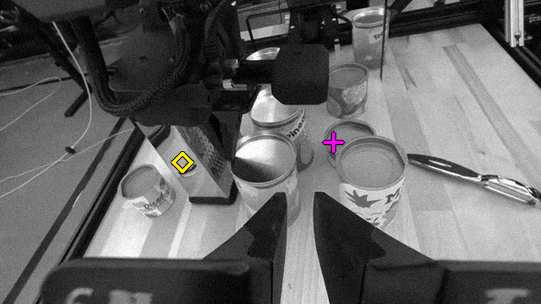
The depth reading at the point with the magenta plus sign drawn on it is 35.6 centimeters.
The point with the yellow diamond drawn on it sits 36.0 centimeters from the camera.
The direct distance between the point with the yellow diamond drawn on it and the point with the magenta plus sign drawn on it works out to 20.0 centimeters.
